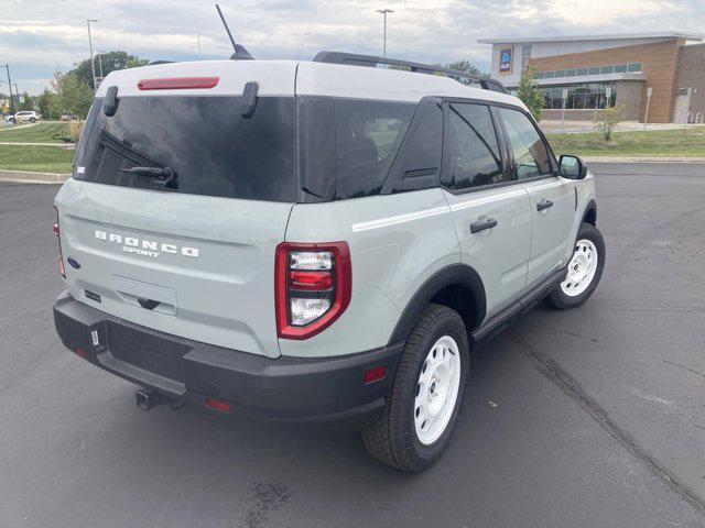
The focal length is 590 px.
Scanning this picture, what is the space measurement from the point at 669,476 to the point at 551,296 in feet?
8.14

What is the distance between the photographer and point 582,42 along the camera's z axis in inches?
2265

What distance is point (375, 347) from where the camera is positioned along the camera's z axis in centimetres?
252

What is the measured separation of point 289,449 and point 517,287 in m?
1.80

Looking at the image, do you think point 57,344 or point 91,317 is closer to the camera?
point 91,317

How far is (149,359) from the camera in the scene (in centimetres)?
275

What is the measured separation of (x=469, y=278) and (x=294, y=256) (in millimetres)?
1208

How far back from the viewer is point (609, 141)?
29078mm

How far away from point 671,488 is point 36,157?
24.8 metres

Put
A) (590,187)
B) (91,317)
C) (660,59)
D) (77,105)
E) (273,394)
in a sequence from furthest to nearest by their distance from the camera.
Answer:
(660,59) → (77,105) → (590,187) → (91,317) → (273,394)

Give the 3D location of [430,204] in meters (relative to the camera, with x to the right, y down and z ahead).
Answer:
(0.38, -0.29, 2.84)

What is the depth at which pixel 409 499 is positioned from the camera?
9.18 ft

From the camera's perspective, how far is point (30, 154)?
78.3 feet

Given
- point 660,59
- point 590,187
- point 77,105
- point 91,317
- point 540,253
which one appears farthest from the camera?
point 660,59

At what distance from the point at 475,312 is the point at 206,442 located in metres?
1.68

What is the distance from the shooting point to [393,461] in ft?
9.30

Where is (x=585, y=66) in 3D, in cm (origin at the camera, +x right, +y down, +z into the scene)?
(2261, -1919, 5691)

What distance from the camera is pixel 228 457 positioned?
3.14 metres

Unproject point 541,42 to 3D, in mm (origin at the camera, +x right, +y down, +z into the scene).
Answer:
(19840, -23311, 61594)

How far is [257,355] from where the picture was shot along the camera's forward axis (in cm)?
245

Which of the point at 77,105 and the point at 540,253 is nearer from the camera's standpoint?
the point at 540,253

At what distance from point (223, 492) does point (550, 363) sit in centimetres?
255

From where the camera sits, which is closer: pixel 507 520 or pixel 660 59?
pixel 507 520
